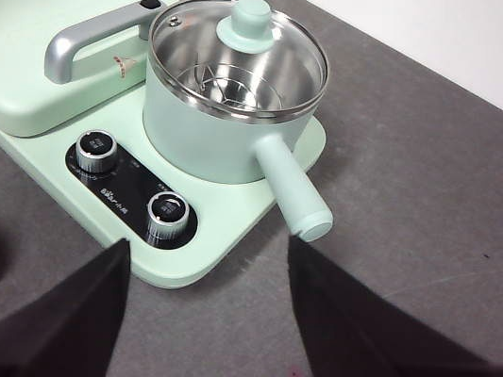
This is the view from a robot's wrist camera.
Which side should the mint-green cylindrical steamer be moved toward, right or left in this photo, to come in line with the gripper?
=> Left.
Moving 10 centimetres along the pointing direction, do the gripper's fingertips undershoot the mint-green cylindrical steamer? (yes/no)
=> Yes.
